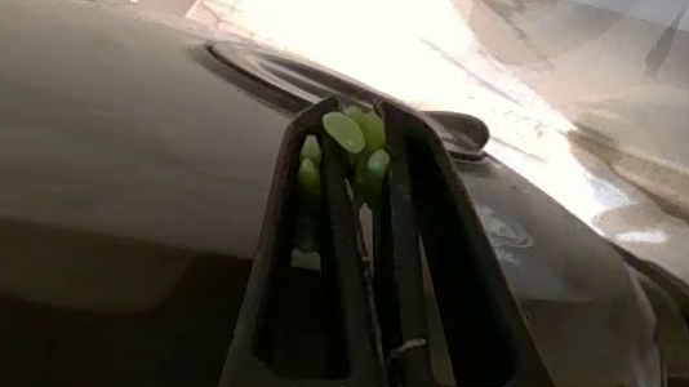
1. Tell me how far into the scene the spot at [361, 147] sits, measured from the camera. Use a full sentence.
In this image, the depth of the spot at [361, 147] is roughly 12.4 cm.
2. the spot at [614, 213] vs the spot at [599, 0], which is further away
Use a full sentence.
Comparing how far the spot at [614, 213] and the spot at [599, 0] are from the camera, the farther is the spot at [614, 213].
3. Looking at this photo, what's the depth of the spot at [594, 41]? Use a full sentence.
From the lens, the spot at [594, 41] is about 36.4 cm away.
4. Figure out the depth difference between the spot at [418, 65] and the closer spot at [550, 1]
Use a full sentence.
The difference in camera distance, the spot at [418, 65] minus the spot at [550, 1], is 25.8 cm.
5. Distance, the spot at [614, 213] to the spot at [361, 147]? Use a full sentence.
The segment joining the spot at [614, 213] and the spot at [361, 147] has a length of 38.7 cm.
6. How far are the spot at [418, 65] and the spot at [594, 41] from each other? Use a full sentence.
Between the spot at [418, 65] and the spot at [594, 41], the distance is 26.0 cm.
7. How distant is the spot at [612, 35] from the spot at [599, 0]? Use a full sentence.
The distance separating the spot at [599, 0] and the spot at [612, 35] is roughly 2.3 cm.
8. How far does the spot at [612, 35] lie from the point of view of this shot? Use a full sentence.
The camera sees the spot at [612, 35] at a depth of 34.6 cm.
